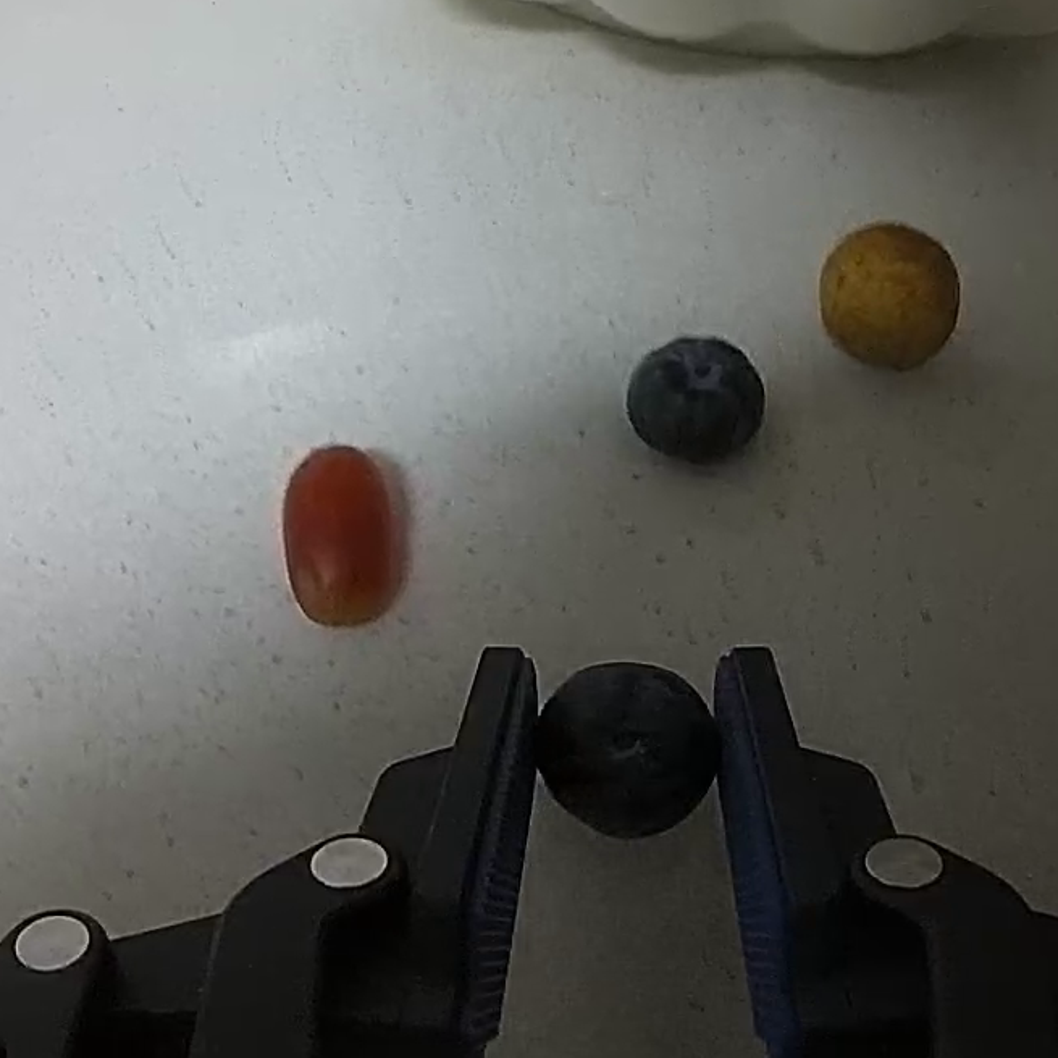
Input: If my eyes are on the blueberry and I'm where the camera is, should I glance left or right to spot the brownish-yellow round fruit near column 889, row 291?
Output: right
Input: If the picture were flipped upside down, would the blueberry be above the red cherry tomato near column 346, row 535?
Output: yes
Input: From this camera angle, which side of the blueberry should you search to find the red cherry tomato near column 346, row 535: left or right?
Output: left
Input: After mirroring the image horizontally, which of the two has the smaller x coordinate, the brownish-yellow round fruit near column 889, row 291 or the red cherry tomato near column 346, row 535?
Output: the brownish-yellow round fruit
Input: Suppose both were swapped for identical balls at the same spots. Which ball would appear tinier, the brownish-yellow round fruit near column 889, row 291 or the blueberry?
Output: the brownish-yellow round fruit
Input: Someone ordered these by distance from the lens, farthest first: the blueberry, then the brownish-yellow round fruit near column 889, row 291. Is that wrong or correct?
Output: wrong
